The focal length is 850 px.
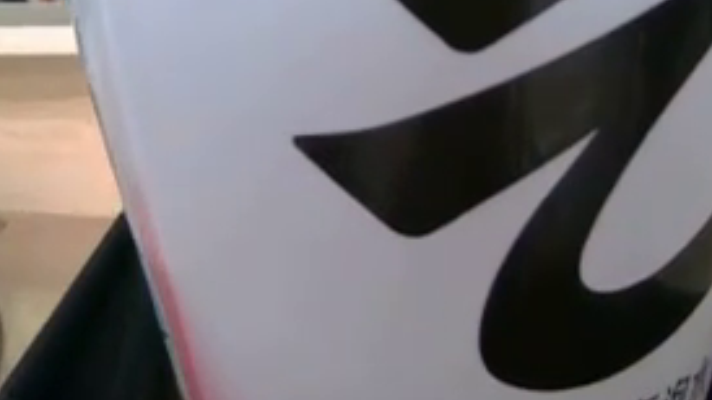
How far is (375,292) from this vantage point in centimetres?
6.7

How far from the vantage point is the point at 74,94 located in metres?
0.625

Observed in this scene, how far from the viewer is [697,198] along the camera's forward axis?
0.224ft

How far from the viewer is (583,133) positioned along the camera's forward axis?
6.2 centimetres

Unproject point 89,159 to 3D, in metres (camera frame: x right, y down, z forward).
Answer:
(-0.199, -0.030, 0.642)

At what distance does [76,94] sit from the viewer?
624mm

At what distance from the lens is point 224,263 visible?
6.9 centimetres

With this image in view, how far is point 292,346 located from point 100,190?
23.98 inches

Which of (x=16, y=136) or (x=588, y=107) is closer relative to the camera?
(x=588, y=107)

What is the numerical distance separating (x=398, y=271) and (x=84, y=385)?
0.130 feet

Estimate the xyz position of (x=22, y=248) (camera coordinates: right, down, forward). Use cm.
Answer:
(-23.6, 3.4, 60.6)

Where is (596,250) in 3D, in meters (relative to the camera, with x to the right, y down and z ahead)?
(0.019, 0.004, 0.067)

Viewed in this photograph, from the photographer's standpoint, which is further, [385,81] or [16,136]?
[16,136]

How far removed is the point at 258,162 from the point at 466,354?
23mm

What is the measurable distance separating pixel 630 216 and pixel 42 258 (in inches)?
22.42

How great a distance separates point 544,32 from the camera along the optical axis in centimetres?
5.8

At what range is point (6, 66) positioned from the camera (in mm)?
631

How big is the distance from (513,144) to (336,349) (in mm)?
22

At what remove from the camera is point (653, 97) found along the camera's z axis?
0.062 metres
